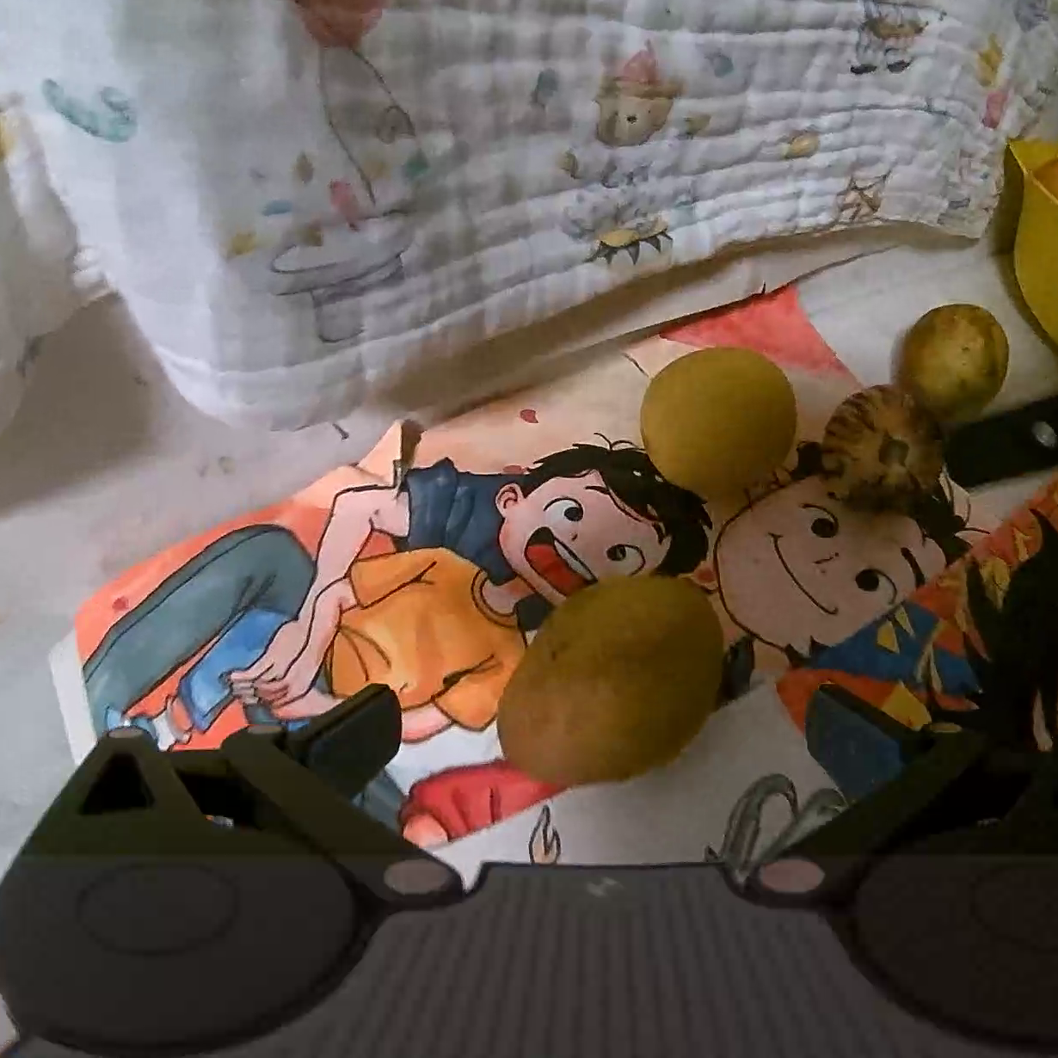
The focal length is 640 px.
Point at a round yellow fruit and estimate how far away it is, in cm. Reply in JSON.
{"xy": [619, 679], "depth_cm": 15.9}
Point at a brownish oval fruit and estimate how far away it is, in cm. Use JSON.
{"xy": [882, 446], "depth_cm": 21.4}
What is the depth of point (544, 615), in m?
0.219
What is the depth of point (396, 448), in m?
0.244
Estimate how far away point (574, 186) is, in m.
0.163
